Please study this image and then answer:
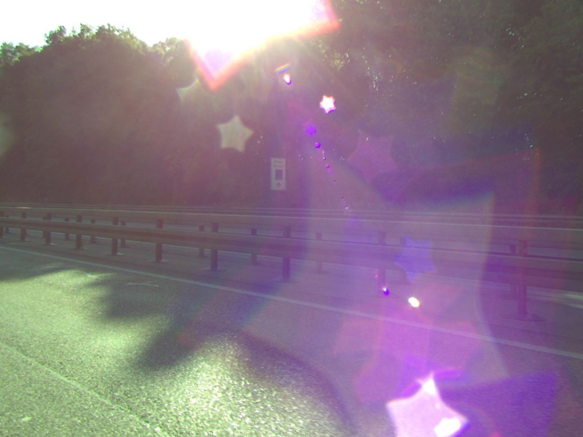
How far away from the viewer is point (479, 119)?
77.7 ft

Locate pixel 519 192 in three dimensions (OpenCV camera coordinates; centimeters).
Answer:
(1019, -112, 2251)

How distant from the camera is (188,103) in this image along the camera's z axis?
43181mm

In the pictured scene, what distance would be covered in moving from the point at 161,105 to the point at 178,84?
300 cm

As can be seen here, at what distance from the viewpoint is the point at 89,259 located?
38.6 ft

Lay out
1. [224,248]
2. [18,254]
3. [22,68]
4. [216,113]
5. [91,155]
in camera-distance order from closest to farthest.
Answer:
1. [224,248]
2. [18,254]
3. [216,113]
4. [91,155]
5. [22,68]

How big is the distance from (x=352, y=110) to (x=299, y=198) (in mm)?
6103

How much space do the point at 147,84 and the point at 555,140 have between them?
128ft

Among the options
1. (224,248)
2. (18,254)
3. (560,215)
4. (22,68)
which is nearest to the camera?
(224,248)

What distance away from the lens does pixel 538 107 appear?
774 inches

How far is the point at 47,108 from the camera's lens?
154ft

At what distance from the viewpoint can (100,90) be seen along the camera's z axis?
150ft

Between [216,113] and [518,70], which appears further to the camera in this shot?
[216,113]

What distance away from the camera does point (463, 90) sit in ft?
80.3

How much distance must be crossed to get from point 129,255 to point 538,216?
47.1 ft

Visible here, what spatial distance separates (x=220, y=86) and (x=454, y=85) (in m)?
17.2

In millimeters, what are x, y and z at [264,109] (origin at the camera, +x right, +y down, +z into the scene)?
(-1756, -6904, 33733)

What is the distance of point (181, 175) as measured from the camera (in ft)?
126

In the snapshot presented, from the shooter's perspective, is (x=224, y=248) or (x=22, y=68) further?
(x=22, y=68)

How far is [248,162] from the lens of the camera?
34.6 metres

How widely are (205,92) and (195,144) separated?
13.4 feet

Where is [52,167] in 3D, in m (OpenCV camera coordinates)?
(-23.32, -4.90, 52.94)

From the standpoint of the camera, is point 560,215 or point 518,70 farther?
point 518,70
